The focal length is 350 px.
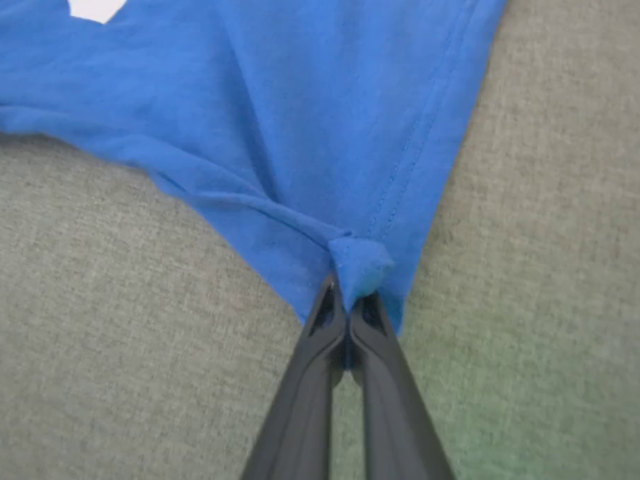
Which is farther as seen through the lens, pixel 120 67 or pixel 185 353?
pixel 120 67

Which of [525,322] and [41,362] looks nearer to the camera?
[525,322]

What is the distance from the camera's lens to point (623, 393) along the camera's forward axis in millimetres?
91

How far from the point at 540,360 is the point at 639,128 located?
3.80 inches

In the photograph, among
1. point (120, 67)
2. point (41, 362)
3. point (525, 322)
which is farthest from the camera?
point (120, 67)

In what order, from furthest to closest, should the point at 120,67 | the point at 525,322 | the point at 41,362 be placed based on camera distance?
the point at 120,67 > the point at 41,362 > the point at 525,322

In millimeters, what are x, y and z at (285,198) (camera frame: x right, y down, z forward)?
(-12, -15, 130)

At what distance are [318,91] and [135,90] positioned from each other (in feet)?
0.251

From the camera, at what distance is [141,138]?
5.71 inches

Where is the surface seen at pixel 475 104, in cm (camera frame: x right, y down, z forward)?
(6.0, -5.3, 13.4)

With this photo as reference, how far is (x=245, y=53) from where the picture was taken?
0.495 ft

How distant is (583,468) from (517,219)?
7.8 cm

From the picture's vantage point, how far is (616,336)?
9.6cm

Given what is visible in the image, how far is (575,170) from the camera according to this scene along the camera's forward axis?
0.383 feet

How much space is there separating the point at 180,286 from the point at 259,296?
29mm

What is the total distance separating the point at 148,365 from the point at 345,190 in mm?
92

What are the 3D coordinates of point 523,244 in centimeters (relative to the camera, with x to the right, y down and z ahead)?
(6.8, 0.1, 11.0)

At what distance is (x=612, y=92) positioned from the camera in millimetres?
127

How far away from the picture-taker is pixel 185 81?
0.152m

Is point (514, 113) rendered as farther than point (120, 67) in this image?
No

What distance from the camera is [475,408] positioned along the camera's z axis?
9.7 cm

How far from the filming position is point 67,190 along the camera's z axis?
14.7 cm
